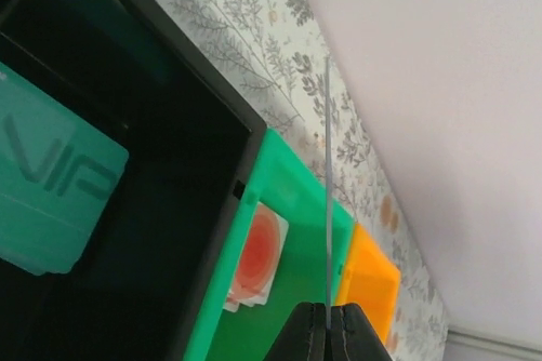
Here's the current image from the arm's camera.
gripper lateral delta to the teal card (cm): left: 12
